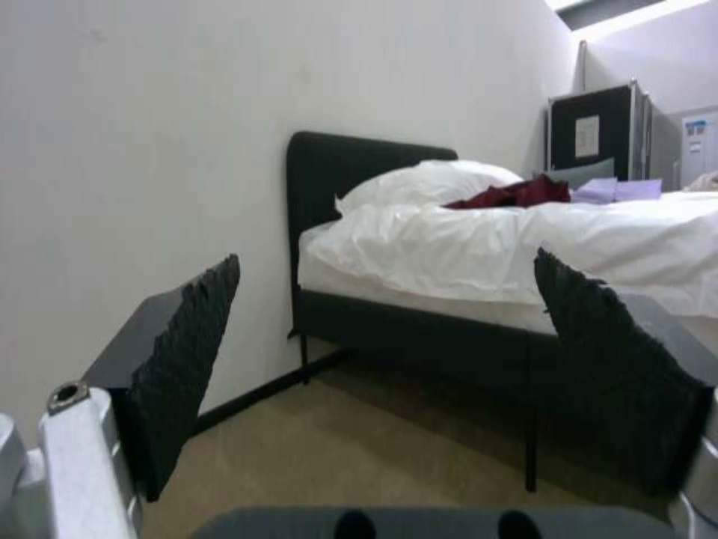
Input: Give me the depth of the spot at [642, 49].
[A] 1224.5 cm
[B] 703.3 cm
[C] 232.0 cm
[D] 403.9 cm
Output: D
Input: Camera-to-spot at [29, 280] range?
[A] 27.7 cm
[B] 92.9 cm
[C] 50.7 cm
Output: B
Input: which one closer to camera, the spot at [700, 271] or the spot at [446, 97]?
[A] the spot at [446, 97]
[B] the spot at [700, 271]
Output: B
